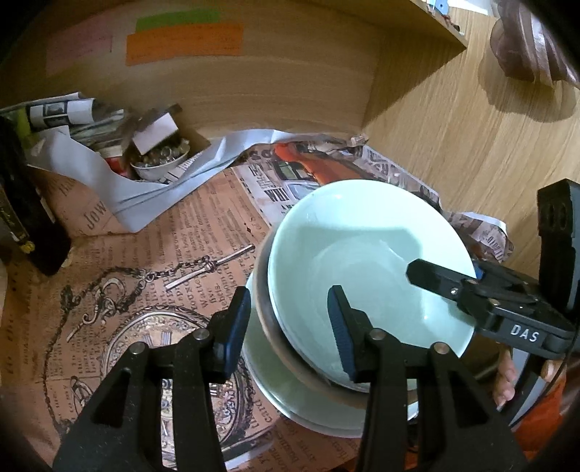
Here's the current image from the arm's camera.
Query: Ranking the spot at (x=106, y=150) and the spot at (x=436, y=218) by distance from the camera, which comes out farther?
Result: the spot at (x=106, y=150)
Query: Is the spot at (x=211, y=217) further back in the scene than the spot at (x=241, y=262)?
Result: yes
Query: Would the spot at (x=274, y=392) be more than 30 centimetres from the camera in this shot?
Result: no
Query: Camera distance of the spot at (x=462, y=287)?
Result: 10.2 centimetres
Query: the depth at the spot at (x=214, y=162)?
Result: 34.5 centimetres
